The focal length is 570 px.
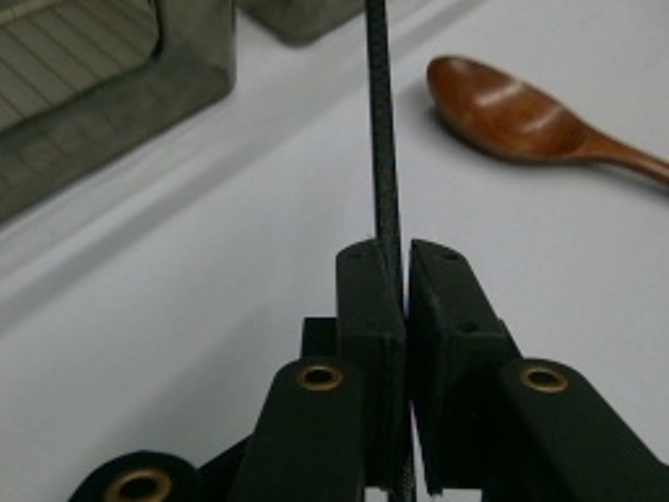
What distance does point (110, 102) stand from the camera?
179mm

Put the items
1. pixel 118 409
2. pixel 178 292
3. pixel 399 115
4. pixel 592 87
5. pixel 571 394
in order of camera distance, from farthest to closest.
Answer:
1. pixel 592 87
2. pixel 399 115
3. pixel 178 292
4. pixel 118 409
5. pixel 571 394

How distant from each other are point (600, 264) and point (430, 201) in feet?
0.208

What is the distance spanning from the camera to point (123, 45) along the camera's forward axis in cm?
22.6

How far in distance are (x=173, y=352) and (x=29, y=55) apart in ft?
0.444

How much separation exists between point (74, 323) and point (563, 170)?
0.597 feet

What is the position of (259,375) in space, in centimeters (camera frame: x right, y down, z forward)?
(-2.1, 3.6, 16.2)

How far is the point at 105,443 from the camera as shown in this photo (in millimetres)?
148

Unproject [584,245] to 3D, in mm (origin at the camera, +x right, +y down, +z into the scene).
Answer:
(90, -2, 200)

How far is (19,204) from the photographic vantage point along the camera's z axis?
178 millimetres

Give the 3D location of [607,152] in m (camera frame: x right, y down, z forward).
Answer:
(0.104, -0.038, 0.212)

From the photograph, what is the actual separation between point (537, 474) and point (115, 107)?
0.168 m

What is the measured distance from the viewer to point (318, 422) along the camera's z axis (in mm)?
64

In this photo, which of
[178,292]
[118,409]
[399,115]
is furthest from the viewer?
[399,115]

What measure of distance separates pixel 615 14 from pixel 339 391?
0.292m

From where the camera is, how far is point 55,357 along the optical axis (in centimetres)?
15.9

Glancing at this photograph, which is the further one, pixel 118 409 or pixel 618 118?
pixel 618 118

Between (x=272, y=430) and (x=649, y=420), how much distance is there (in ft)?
0.487

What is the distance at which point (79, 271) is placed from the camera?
0.174m

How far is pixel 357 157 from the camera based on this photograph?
0.696 feet

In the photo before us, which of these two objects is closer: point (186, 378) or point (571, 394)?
point (571, 394)

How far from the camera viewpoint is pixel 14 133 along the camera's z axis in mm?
161

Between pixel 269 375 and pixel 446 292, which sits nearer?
pixel 446 292
